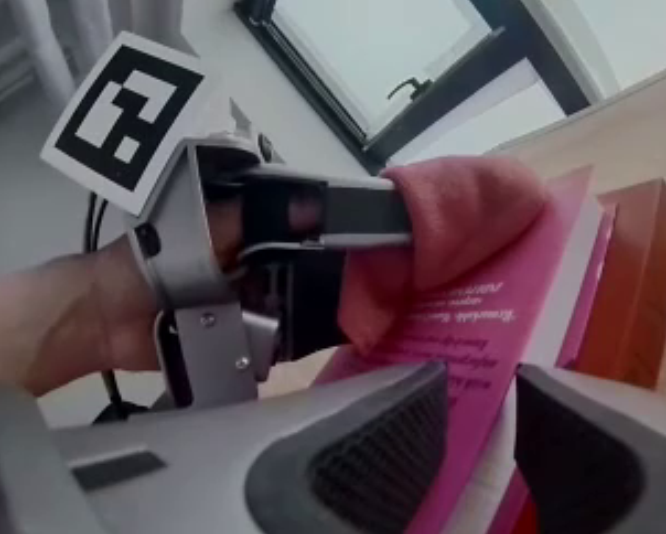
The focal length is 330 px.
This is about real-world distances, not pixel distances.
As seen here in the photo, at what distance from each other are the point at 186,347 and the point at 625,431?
145 mm

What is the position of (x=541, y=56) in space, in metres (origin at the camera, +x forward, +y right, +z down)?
(0.568, 0.452, -0.495)

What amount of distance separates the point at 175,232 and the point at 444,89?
1021mm

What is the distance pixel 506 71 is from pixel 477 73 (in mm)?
88

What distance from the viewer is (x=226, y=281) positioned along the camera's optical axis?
12.9cm

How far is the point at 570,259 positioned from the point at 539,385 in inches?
2.44

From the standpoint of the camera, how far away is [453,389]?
11.8cm

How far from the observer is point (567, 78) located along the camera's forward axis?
0.552 m

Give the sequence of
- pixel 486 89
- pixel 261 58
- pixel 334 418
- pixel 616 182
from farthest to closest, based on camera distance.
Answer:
pixel 261 58 > pixel 486 89 > pixel 616 182 > pixel 334 418

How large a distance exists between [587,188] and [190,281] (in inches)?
7.04

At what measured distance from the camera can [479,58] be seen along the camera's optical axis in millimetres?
730

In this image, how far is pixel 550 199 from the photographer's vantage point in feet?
0.471

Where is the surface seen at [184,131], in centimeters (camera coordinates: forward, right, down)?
(12.3, -5.7, -4.6)

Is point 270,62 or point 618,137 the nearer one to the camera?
point 618,137

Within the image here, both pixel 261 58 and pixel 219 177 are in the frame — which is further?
pixel 261 58

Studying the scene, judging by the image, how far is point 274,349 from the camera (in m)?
0.149

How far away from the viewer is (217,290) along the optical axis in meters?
0.130

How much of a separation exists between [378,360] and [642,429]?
12.0 centimetres

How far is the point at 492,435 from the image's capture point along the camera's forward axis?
4.24 inches

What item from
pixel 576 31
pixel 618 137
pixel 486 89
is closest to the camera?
pixel 618 137

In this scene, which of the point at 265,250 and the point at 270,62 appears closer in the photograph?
the point at 265,250

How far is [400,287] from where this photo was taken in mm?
164

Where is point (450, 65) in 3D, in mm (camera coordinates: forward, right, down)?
(864, 323, -622)
